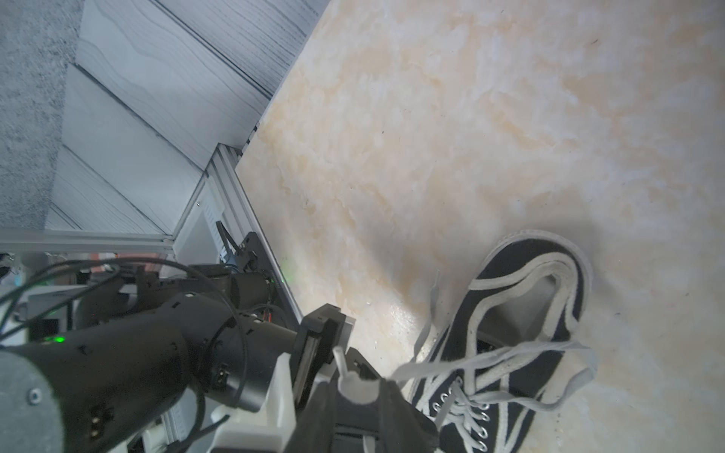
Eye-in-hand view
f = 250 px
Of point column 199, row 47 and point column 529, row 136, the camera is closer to point column 529, row 136.
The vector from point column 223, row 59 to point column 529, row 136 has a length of 464 mm.
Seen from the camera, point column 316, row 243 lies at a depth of 372 mm.
